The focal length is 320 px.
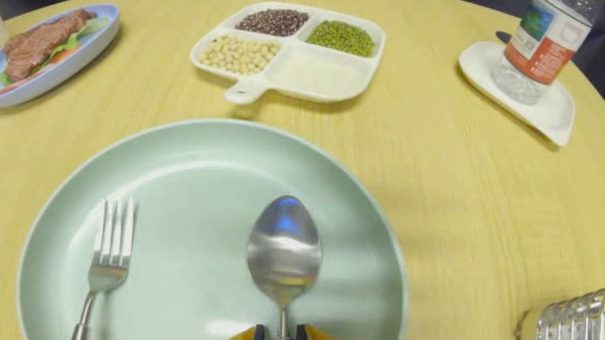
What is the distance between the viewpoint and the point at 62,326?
0.114 m

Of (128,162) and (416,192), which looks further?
(416,192)

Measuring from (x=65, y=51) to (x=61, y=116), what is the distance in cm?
11.9

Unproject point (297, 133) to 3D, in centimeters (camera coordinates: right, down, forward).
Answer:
(-0.3, -2.9, 22.3)

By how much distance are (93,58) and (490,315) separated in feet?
1.353

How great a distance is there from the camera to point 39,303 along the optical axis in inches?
4.46

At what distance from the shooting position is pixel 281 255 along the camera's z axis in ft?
0.490

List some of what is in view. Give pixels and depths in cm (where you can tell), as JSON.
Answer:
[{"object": "pale green plate", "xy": [204, 172], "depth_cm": 18.6}, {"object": "white saucer", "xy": [527, 97], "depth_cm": 26.0}, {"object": "spoon", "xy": [283, 252], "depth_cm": 15.0}, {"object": "water bottle", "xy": [553, 26]}, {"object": "fork", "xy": [105, 263], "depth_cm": 14.4}]

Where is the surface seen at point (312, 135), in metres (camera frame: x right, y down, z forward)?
(0.007, -0.028, 0.223)

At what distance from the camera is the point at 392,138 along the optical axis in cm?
22.9

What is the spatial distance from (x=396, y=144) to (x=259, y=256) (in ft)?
0.439

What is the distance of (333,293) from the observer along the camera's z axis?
14.7 centimetres

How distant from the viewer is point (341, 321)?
0.138 m

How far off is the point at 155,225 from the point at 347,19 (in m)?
0.303

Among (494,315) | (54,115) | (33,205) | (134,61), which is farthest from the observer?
(134,61)

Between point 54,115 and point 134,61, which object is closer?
point 54,115

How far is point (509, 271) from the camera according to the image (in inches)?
6.54

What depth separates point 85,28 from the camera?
0.946 feet
